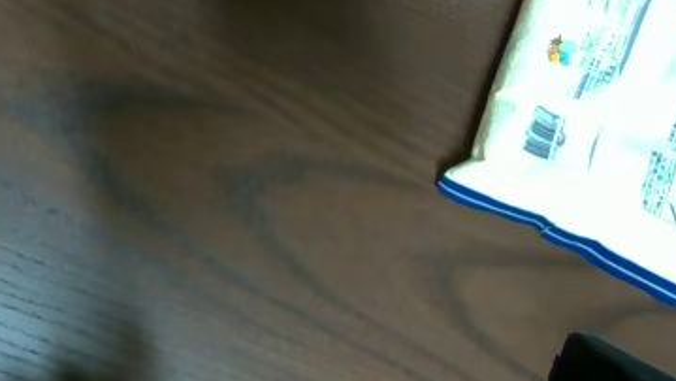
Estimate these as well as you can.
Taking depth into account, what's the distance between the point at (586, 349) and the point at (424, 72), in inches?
10
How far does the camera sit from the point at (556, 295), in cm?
35
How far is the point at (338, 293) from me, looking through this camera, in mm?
303
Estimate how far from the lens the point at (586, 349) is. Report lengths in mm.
95
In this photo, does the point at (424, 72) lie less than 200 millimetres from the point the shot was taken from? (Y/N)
N
